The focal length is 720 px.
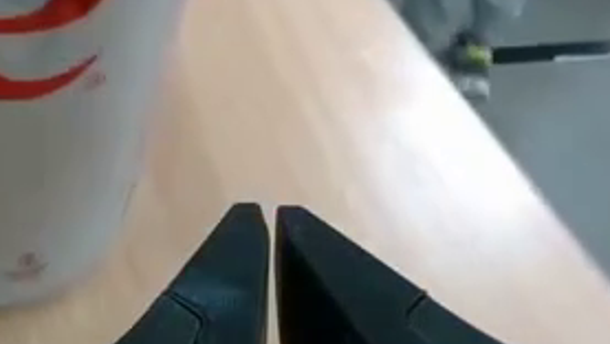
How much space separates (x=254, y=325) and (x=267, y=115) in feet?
0.492

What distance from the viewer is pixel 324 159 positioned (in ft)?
0.698

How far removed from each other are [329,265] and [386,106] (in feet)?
0.521

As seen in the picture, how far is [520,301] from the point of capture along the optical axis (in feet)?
0.664

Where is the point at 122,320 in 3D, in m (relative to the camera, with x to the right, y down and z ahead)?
(-0.041, 0.033, 0.158)

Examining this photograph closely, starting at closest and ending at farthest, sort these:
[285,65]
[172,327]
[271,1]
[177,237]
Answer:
1. [172,327]
2. [177,237]
3. [285,65]
4. [271,1]

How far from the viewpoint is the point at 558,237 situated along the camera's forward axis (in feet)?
0.735

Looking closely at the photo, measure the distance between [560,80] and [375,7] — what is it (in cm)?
204.8

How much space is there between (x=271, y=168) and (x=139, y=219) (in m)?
0.043

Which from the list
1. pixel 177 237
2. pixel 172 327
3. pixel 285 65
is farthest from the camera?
pixel 285 65

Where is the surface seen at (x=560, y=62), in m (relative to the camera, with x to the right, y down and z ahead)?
(0.761, -0.333, 2.248)

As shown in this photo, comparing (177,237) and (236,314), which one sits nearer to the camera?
(236,314)

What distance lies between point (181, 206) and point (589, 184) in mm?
1866

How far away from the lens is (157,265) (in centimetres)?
17.0

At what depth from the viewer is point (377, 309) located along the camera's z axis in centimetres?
7.4

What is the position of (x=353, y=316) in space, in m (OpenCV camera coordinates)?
(0.004, 0.014, 0.072)

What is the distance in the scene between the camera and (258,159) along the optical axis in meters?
0.204

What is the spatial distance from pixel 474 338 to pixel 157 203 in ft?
0.410

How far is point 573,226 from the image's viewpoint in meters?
1.778

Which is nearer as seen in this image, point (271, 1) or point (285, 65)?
point (285, 65)

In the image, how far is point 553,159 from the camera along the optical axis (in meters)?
1.923

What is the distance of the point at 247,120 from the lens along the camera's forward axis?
21.2 centimetres

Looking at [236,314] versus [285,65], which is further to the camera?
[285,65]
